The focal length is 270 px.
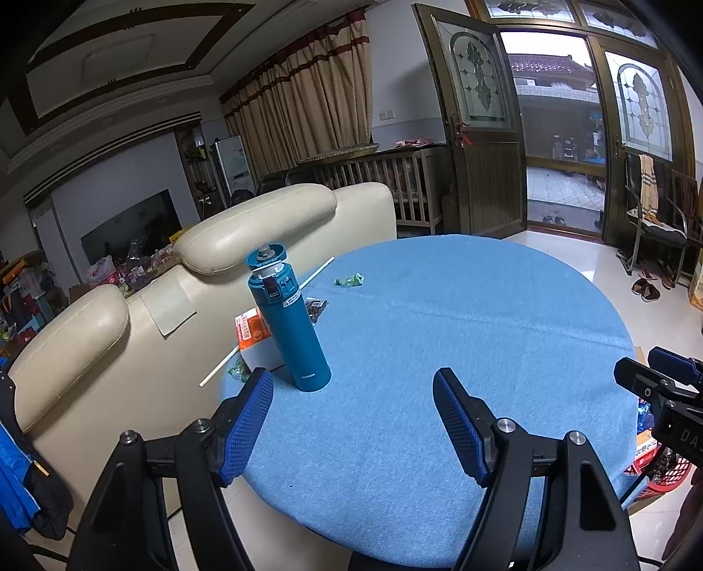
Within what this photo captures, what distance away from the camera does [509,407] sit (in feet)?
1.03

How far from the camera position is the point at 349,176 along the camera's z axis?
239.1cm

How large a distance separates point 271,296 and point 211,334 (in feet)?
1.33

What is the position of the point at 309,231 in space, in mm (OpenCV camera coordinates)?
(-128, -220, 816)

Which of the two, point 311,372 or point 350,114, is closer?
point 311,372

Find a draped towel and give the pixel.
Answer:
(650, 207)

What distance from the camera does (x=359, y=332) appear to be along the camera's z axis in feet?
1.74

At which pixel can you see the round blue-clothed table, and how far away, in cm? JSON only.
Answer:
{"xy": [483, 352], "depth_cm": 41.3}

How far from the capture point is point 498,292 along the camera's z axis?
0.54m

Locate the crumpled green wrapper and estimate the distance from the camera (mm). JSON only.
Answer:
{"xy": [348, 280], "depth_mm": 706}

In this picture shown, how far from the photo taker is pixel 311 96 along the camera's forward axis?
102.98 inches

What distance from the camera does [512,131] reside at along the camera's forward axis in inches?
65.16

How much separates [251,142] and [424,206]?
10.443 feet

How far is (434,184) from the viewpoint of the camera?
2.06m

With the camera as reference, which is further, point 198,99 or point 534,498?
point 198,99

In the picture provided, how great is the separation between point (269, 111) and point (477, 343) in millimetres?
4088

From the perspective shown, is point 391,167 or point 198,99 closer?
point 391,167

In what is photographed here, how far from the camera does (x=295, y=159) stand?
11.035ft

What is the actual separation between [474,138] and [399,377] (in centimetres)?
195.8

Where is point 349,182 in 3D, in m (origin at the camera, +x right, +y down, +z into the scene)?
(-0.011, -1.156, 2.439)
